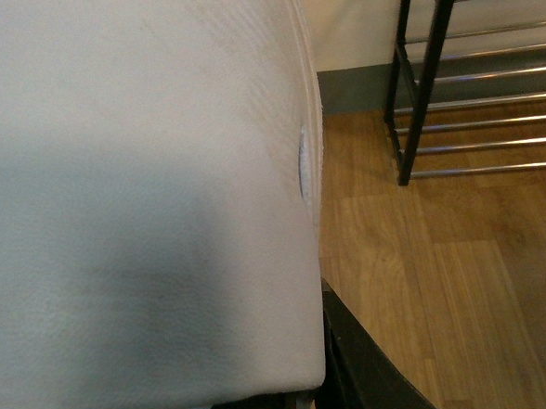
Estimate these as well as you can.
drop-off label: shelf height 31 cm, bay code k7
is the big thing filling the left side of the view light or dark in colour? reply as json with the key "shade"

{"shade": "light"}

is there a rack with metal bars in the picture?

yes, there's a rack with metal bars at the top right.

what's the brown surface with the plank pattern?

a wood-look floor

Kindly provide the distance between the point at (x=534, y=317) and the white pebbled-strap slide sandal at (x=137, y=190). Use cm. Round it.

Going straight from the point at (x=534, y=317) to the white pebbled-strap slide sandal at (x=137, y=190) covers 66cm.

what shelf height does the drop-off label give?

the label gives a shelf height of 31 cm.

